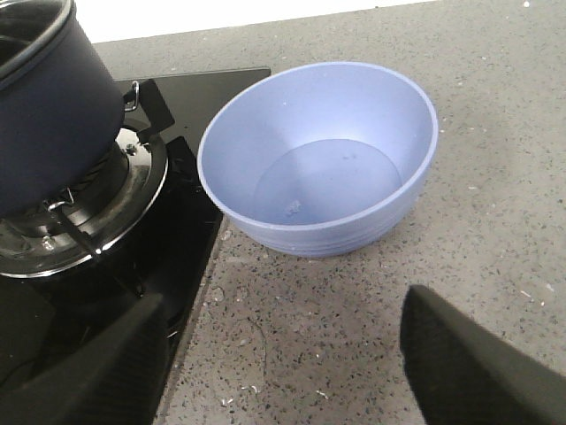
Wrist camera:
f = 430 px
**Question:** Horizontally in the photo, is the path from the light blue bowl at x=315, y=158 to the pot at x=62, y=102 to the right or to the left?
**Answer:** left

**Question:** Which vertical direction in the image leads the gripper away from the pot at x=62, y=102?
**Answer:** down

